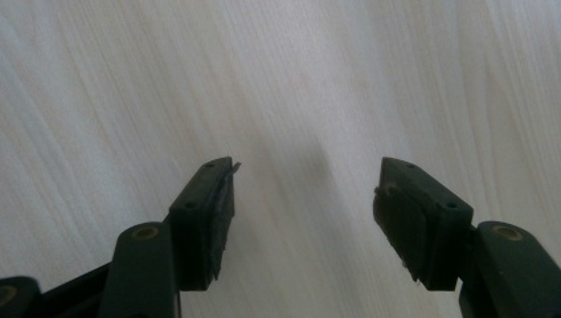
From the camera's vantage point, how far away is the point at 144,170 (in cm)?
13.5

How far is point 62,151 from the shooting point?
0.428 feet

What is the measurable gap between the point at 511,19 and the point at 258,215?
0.528 feet

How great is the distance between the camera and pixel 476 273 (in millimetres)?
64

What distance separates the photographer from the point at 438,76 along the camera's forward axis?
144 mm

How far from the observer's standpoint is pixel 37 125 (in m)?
0.13

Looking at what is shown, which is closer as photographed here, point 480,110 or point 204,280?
point 204,280

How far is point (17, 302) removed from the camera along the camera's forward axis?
1.96 inches

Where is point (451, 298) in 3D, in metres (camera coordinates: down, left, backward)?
(0.079, -0.098, -0.162)

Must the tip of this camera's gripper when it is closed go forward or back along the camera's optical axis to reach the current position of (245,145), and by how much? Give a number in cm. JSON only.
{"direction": "forward", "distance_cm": 2.6}

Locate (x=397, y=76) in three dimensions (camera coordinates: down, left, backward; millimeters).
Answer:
(-41, -58, -142)

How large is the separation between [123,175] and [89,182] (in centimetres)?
1.6

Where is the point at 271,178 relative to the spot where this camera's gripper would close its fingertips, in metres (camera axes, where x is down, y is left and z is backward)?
(0.003, 0.013, -0.030)

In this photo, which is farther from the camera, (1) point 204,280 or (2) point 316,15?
(2) point 316,15

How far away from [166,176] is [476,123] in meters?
0.16

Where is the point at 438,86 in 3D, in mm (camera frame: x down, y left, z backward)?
(-36, -80, -145)

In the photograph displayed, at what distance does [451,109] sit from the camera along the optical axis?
0.15 metres

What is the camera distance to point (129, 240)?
62 mm

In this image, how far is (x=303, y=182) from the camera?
0.14 metres

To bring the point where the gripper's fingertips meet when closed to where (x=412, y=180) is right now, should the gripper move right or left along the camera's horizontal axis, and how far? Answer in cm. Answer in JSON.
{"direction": "right", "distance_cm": 2.8}

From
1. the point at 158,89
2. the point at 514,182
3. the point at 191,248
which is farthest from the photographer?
the point at 514,182

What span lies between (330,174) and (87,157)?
11.5cm

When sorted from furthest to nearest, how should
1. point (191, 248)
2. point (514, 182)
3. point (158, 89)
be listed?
point (514, 182) → point (158, 89) → point (191, 248)

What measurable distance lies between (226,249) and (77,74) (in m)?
0.11

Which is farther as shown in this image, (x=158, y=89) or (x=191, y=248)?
(x=158, y=89)

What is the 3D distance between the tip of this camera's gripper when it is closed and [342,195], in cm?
4.3

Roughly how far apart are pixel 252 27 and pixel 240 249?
0.353 feet
